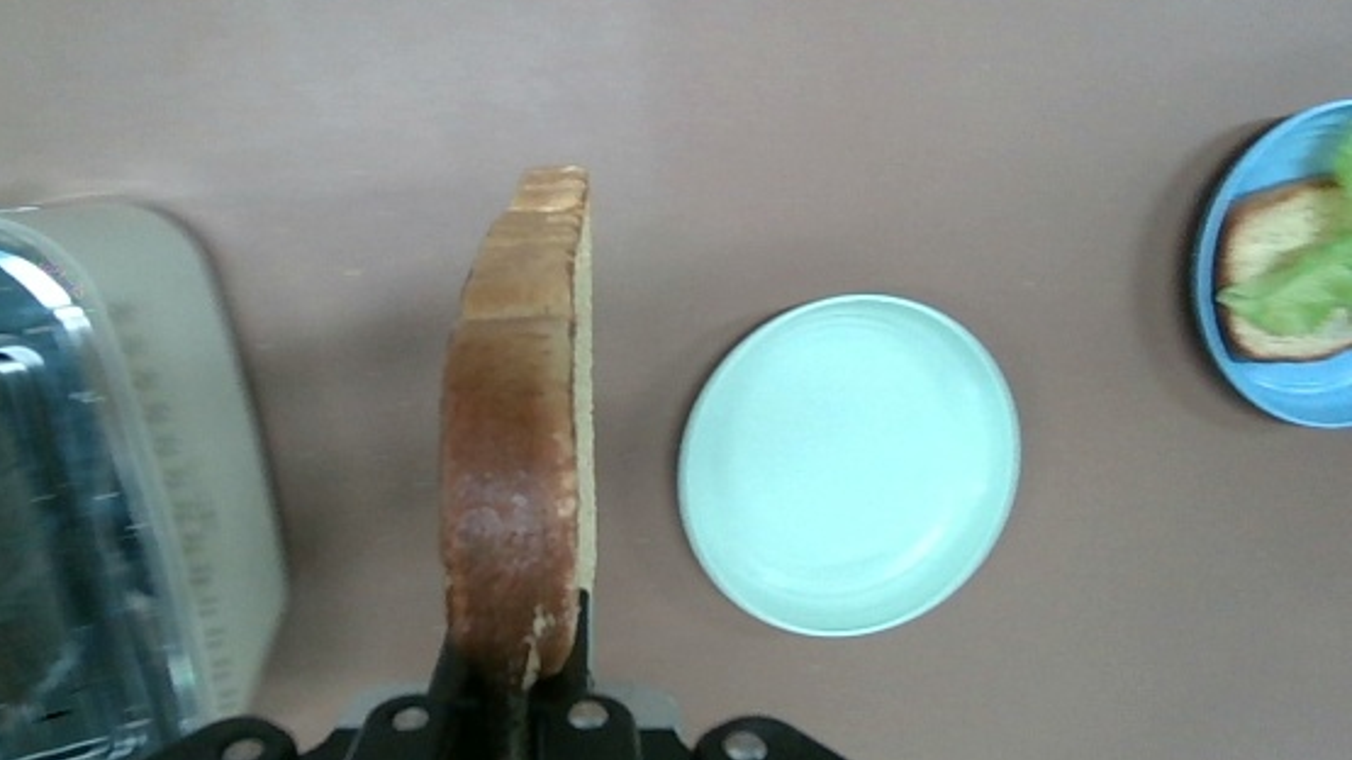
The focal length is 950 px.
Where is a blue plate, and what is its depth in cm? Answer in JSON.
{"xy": [851, 446], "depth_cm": 54.7}
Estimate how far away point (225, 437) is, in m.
0.437
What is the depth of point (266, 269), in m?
0.496
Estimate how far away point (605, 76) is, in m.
0.509
